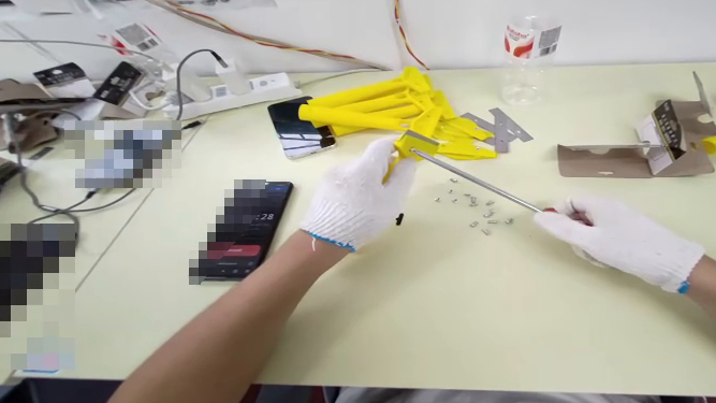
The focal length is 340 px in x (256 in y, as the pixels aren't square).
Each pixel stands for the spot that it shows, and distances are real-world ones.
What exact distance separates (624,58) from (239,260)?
73.3 centimetres

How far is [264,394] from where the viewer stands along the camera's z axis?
0.434 metres

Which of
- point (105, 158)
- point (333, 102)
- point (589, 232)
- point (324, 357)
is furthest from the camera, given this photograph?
point (105, 158)

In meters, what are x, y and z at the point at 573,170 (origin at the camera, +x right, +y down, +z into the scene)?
(0.274, -0.053, 0.384)

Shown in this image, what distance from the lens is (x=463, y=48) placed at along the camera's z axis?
21.62 inches

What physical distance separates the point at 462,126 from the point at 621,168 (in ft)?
0.749

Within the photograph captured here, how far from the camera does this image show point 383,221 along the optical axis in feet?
1.074

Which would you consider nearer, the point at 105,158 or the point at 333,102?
the point at 333,102

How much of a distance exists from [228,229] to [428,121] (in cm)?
31.1

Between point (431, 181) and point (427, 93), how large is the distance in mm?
197

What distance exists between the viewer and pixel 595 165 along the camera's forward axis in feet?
1.243

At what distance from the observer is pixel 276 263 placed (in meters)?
0.323

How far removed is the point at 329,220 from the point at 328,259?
45 mm

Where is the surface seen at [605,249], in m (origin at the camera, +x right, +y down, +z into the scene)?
(0.202, 0.053, 0.245)

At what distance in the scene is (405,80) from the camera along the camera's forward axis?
1.710 ft

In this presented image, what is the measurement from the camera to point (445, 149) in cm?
45.2

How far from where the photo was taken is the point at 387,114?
1.616 feet

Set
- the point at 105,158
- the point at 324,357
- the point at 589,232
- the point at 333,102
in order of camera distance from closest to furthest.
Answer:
the point at 589,232
the point at 324,357
the point at 333,102
the point at 105,158

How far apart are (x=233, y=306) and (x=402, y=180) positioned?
19.7 centimetres

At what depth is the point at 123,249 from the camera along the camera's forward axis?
1.629ft

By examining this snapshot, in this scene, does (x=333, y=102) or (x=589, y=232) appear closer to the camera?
(x=589, y=232)

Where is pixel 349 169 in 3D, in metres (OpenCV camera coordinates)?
(-0.006, -0.039, 0.319)
